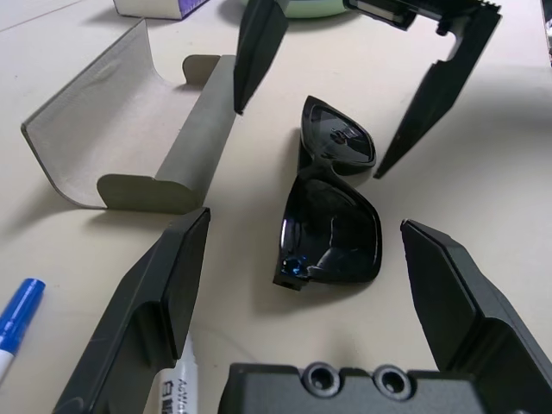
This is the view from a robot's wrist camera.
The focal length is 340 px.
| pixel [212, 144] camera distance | 8 inches |
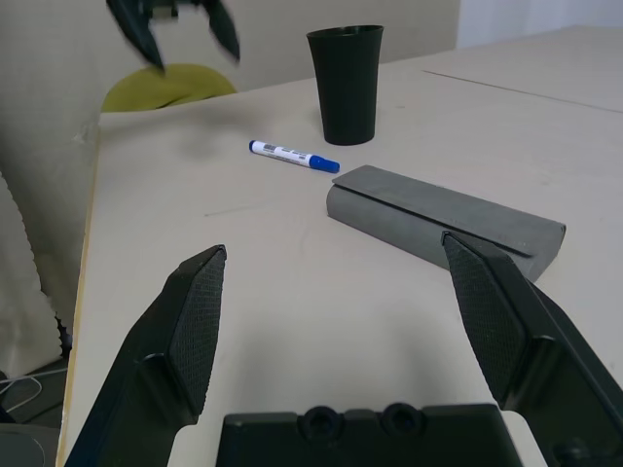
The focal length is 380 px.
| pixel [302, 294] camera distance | 9 inches |
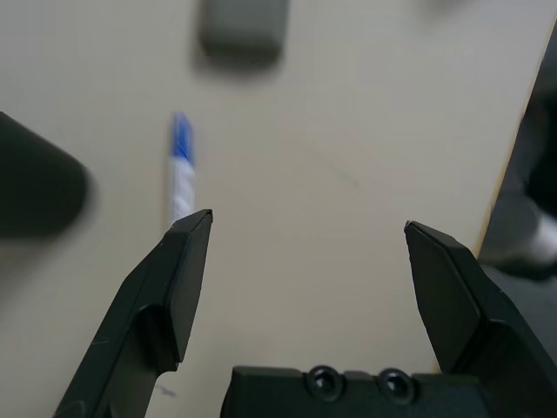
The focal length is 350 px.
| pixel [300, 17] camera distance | 10 inches |
